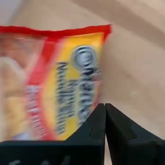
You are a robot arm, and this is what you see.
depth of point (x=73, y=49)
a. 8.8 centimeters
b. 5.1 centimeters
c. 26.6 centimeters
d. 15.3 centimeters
d.
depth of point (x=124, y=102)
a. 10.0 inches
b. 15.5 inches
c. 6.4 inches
c.
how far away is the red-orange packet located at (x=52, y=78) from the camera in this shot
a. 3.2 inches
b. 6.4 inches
b.
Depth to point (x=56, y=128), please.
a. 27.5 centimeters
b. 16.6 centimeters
b.
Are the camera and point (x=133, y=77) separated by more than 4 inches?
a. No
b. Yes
b.
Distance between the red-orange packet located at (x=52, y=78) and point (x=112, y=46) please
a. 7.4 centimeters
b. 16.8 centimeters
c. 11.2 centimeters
a.
